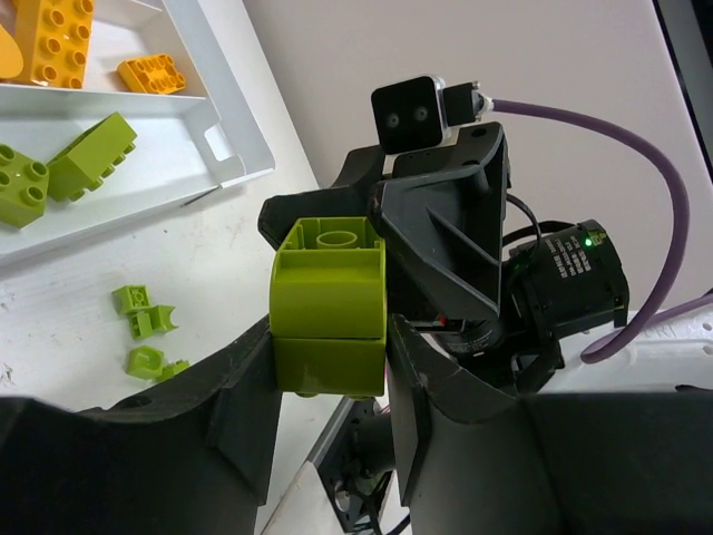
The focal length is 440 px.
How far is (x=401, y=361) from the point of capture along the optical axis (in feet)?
0.334

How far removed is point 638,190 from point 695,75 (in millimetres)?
3231

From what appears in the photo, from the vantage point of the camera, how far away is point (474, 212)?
0.656 ft

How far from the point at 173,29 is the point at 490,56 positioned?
18.80 inches

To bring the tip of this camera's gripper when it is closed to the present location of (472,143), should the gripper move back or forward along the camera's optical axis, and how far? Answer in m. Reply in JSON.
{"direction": "forward", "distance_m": 0.056}

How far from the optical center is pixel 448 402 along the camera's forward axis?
0.073 meters

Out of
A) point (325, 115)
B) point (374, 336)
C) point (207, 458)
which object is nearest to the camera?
point (207, 458)

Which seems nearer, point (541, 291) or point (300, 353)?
point (300, 353)

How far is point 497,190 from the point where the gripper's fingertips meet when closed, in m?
0.102

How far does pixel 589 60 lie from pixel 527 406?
754mm

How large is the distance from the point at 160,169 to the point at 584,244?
0.316 meters

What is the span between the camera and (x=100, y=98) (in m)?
0.284

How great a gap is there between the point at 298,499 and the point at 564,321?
0.267m

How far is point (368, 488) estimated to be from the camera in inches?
18.92

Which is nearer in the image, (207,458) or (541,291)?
(207,458)

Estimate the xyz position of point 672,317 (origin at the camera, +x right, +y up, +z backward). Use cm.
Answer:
(24.8, -3.4, -34.1)

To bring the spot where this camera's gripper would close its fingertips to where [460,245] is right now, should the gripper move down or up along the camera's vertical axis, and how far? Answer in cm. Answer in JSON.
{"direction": "up", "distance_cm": 2.7}

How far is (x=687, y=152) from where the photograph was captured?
2.070 ft

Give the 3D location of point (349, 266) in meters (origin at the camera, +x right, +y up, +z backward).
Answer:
(-0.003, 0.002, -0.129)

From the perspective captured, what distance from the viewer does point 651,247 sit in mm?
669

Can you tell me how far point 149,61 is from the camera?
35.1 cm

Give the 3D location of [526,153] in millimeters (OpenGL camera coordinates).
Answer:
(263, 189, -682)

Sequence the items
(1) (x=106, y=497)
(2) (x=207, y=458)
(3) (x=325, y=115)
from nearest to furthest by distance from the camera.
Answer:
(1) (x=106, y=497), (2) (x=207, y=458), (3) (x=325, y=115)

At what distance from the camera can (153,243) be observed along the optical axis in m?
0.323

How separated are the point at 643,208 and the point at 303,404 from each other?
58.5 centimetres

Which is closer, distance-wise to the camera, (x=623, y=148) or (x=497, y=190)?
(x=497, y=190)

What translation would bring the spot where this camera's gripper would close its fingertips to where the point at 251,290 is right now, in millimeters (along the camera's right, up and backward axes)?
(-99, 0, -277)
